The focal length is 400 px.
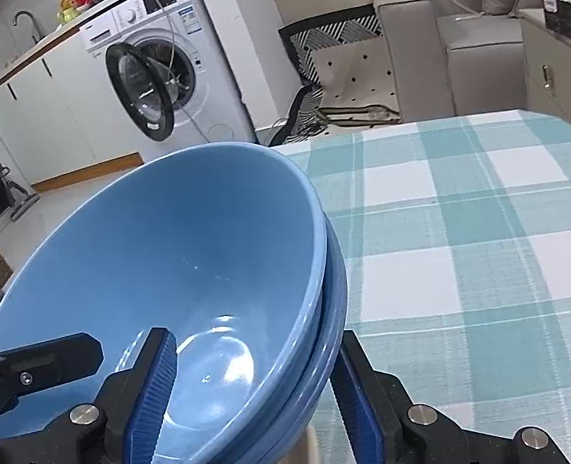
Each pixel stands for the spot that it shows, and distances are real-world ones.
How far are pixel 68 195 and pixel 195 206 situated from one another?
2.38 metres

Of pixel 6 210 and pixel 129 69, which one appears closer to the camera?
pixel 129 69

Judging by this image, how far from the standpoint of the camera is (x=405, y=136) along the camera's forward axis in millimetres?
494

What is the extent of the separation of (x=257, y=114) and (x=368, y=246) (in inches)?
56.84

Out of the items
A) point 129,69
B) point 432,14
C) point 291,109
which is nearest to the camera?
point 432,14

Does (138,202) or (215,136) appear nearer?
(138,202)

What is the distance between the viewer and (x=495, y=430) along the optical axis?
189 millimetres

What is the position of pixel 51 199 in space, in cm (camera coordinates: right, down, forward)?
(-153.7, -22.7, 226.9)

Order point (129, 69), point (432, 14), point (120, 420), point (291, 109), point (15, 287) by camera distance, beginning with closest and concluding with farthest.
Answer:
point (120, 420) < point (15, 287) < point (432, 14) < point (129, 69) < point (291, 109)

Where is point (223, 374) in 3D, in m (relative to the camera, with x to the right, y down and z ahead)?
(-0.029, 0.069, 0.179)

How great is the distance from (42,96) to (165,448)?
2.39 meters

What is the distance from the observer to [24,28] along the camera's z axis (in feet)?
6.91

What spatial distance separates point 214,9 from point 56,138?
1.35 meters

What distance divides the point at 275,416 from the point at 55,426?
5.2 cm

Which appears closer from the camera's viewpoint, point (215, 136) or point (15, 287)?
point (15, 287)

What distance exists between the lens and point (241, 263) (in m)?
0.19

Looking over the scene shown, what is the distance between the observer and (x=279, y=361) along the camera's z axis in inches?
3.48

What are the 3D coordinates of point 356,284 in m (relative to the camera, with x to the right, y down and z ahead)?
(0.059, 0.043, 0.321)

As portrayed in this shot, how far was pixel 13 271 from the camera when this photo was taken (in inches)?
63.92

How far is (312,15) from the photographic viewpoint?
1.81m

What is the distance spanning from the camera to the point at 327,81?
2018 millimetres

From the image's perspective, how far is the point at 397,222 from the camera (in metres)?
0.37

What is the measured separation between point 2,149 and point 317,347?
2.93 metres
